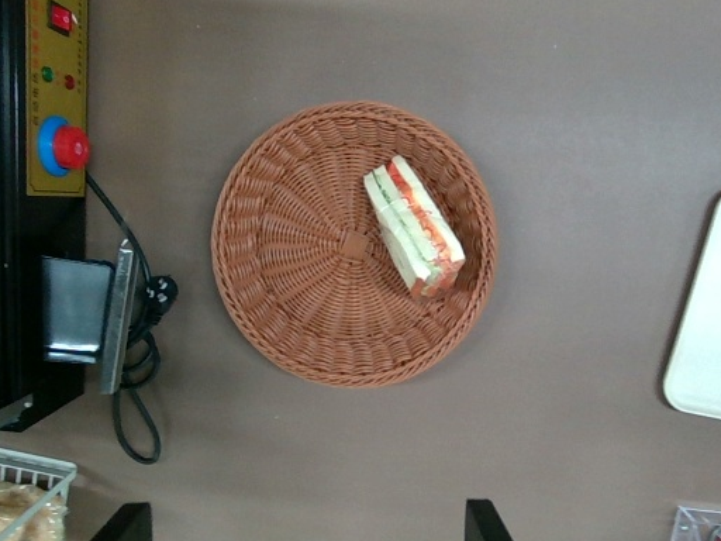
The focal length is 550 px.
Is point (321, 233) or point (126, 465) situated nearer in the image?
point (321, 233)

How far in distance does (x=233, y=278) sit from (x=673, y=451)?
1.790ft

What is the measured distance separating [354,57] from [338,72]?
2.3 cm

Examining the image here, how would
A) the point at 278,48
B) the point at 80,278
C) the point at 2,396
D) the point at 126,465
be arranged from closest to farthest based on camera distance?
1. the point at 2,396
2. the point at 80,278
3. the point at 278,48
4. the point at 126,465

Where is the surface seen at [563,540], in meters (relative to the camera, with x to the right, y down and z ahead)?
(0.247, 0.328, 0.639)

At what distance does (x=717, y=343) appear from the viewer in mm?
600

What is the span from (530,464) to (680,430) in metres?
0.181

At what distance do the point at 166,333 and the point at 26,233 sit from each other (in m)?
0.183

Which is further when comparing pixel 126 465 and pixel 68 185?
pixel 126 465

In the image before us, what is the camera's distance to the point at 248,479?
2.147 feet

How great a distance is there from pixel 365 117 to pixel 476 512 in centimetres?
46.8

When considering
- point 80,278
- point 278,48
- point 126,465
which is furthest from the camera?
point 126,465

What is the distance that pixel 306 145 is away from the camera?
0.581 m

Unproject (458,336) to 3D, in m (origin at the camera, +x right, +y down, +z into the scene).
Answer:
(0.104, 0.069, 0.571)

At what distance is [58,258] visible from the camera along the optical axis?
55.5 cm

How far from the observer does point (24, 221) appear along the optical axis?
513mm

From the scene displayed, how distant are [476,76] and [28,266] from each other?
485 mm

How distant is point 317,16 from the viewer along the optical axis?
589mm

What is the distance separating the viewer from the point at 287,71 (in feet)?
1.959

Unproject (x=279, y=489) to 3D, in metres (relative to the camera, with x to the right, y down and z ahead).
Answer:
(-0.097, 0.264, 0.654)

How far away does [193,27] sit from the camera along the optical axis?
0.598 metres

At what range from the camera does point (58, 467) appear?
65.8 cm
